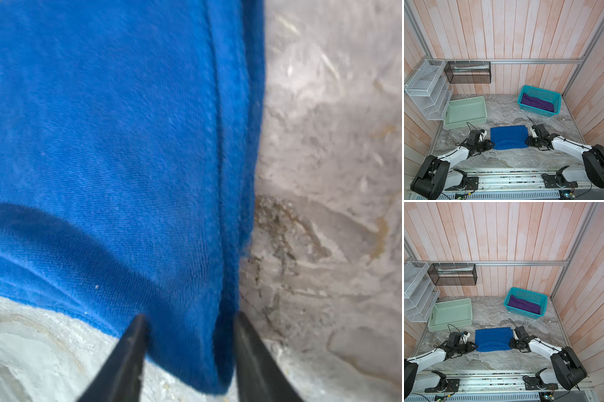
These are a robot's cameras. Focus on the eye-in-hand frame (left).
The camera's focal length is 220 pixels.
Q: Is the gripper lined up with the blue cloth located at (74, 139) to within 2 in?
A: No
Q: With 0.92 in more along my pointing direction, would I still be short of the blue cloth located at (74, 139)?
A: Yes
